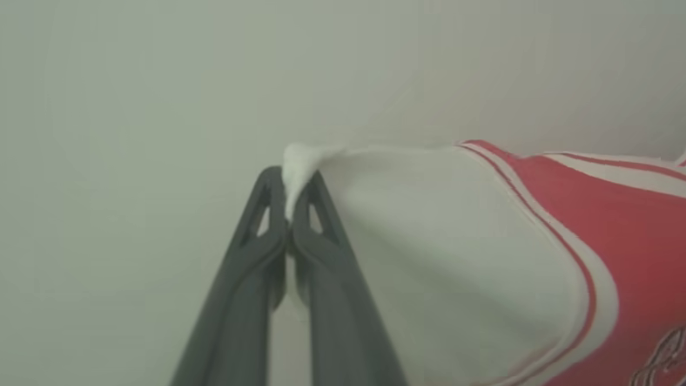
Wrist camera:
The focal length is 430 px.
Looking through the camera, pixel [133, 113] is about 27.1cm away.
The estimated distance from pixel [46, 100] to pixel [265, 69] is 14.3cm.
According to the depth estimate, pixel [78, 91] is 25.8cm from the camera.
